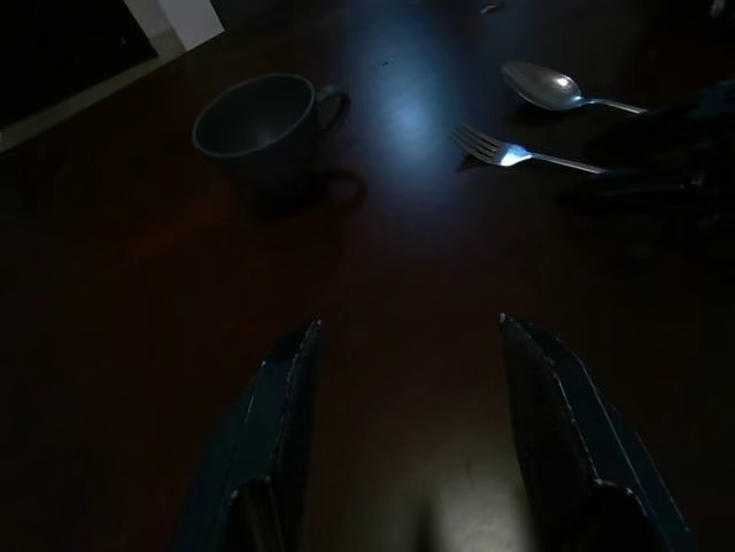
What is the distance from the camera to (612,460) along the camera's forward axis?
0.067 m

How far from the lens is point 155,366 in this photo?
0.300 m

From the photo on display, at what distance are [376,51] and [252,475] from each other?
48.0 centimetres

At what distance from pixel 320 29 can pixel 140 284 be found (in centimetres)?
35.5

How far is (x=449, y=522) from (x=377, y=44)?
1.449ft

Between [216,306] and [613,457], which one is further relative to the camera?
[216,306]

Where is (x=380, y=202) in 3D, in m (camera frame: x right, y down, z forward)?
(0.006, -0.053, 0.340)

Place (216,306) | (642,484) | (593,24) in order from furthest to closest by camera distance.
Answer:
(593,24) → (216,306) → (642,484)

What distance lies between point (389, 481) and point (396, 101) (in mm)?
313

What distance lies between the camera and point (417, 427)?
23.5cm

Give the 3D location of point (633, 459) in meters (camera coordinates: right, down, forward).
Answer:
(0.038, 0.026, 0.068)

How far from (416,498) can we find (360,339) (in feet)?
0.299

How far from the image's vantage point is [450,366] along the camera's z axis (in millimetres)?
250

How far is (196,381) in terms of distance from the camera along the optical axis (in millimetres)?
285

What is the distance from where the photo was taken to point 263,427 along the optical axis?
72mm

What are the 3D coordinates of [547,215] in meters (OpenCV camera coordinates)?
(0.110, -0.038, 0.296)

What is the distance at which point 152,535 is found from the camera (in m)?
0.235

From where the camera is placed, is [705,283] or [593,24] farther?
[593,24]

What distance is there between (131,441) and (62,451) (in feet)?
0.150

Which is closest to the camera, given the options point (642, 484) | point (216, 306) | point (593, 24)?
point (642, 484)

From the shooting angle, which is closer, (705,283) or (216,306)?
(705,283)

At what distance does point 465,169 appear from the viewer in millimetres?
339

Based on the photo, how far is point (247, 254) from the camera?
341mm
